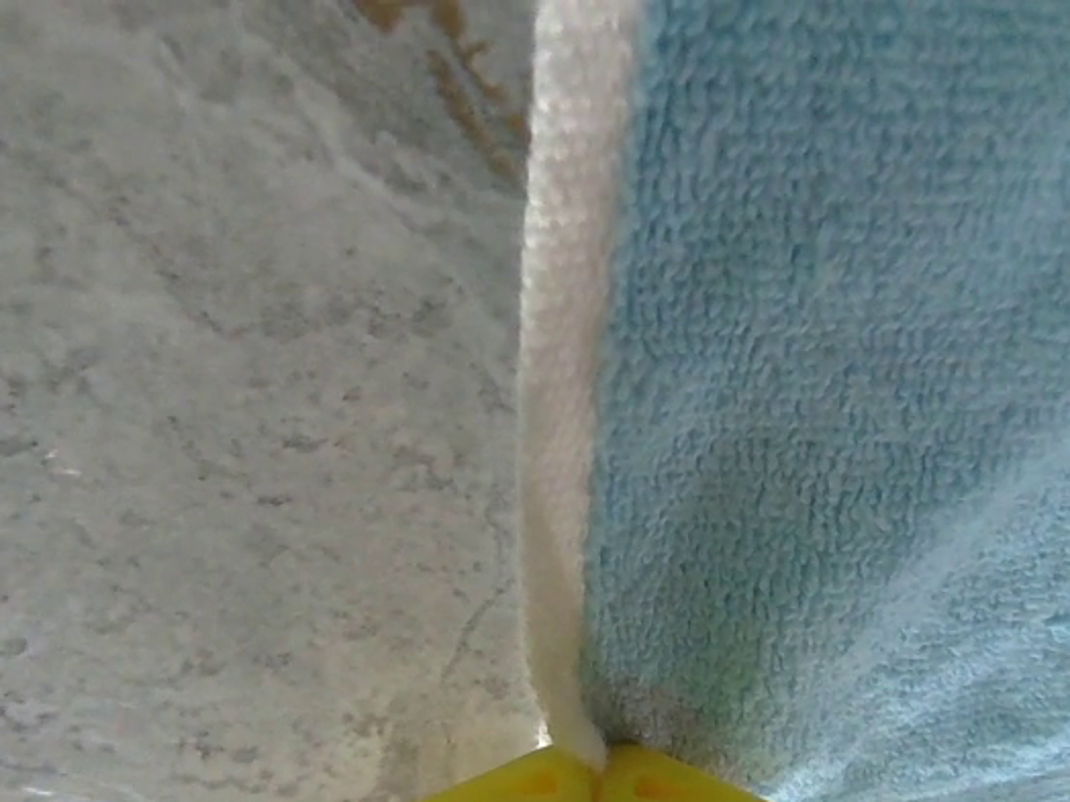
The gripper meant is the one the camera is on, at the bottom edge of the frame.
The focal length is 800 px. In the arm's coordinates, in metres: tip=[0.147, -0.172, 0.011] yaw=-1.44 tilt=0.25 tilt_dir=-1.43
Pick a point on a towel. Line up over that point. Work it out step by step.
Towel: at (872, 386)
Going straight down, the gripper lands at: (590, 784)
Gap right in the picture: about 0.026 m
Gap up in the picture: about 0.048 m
Picture right, in the arm's axes = (cos(yaw), sin(yaw)) = (cos(-1.44), sin(-1.44)) = (0.130, -0.991)
Picture up, in the arm's axes = (-sin(yaw), cos(yaw)) = (0.991, 0.130)
Move = gap right * picture right + gap up * picture up = 0.026 * (0.130, -0.991) + 0.048 * (0.991, 0.130) = (0.051, -0.020) m
Goal = tip + move = (0.147, -0.172) + (0.051, -0.020) = (0.198, -0.192) m
Length of the move = sqrt(0.051^2 + (-0.020)^2) = 0.055 m
Lined up before the move (within 0.02 m)? 0.055 >= 0.02, so no
